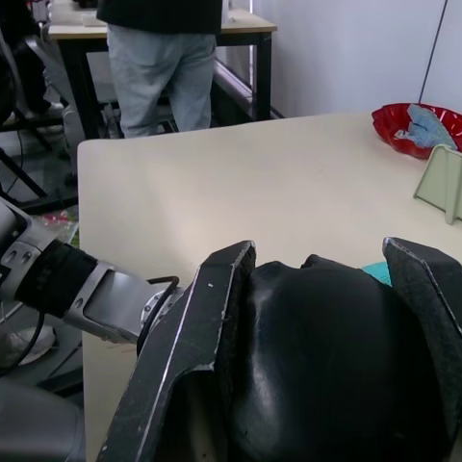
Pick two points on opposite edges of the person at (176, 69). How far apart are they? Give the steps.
Real size ~ 31.5 cm
Edge pixels: (112, 69), (213, 69)
Size in the image = 213 - 112 = 101 px
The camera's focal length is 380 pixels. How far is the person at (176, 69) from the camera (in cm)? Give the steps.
Depth = focal length * real size / size in the image = 380 * 31.5 / 101 = 118.5 cm
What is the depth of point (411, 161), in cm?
72.6
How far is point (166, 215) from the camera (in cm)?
57.2
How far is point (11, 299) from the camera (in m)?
0.31
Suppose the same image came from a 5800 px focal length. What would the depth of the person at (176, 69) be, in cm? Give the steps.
Depth = focal length * real size / size in the image = 5800 * 31.5 / 101 = 1808.9 cm
